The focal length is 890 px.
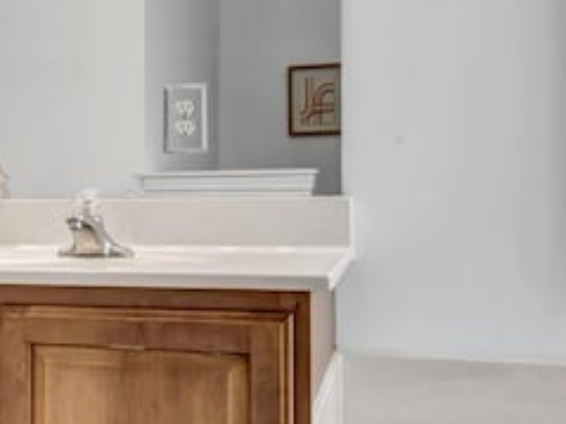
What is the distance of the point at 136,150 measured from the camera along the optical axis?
170 cm

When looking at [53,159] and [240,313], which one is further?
[53,159]

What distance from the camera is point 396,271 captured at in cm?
170

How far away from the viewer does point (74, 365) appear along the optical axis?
3.81 feet

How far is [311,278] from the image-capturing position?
1097mm

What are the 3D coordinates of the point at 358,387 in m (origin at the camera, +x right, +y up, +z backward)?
(0.14, -0.33, -1.69)

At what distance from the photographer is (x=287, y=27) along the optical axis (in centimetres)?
171

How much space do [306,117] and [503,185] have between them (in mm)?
370

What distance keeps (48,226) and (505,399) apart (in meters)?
0.92

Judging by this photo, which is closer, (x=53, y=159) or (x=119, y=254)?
(x=119, y=254)

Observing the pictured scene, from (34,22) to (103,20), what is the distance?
15 centimetres

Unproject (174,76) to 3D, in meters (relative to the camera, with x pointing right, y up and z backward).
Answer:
(-0.21, 0.25, -1.68)

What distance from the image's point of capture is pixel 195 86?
1.69 metres

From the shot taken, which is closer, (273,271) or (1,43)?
(273,271)

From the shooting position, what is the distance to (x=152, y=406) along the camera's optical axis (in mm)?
1137

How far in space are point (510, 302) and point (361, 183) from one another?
1.11ft

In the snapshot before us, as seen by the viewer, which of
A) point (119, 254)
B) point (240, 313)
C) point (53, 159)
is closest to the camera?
point (240, 313)

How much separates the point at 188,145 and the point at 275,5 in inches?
12.0

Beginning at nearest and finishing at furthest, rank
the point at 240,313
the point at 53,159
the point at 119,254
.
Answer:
the point at 240,313 → the point at 119,254 → the point at 53,159

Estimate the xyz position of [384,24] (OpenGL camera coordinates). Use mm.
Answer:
(178, 338, -1693)

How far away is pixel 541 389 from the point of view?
1.65 metres

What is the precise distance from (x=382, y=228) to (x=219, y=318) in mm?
635

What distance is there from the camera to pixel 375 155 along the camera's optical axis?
1696 millimetres
